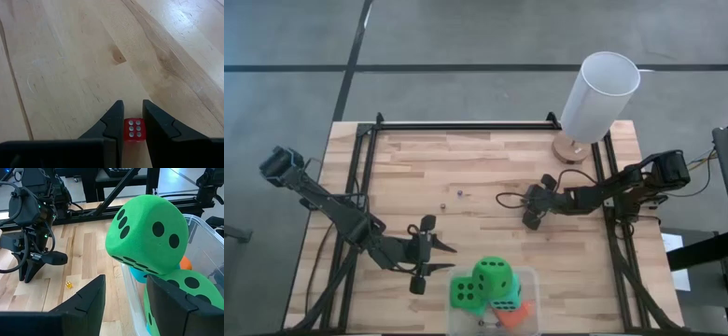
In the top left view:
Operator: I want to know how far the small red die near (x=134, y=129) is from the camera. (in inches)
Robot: About 3.7 inches.
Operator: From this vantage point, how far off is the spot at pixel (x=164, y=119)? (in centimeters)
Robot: Approximately 7.3 centimeters.
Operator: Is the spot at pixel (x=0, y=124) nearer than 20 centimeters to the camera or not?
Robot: Yep.
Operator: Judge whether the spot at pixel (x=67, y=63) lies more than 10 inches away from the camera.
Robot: Nope.
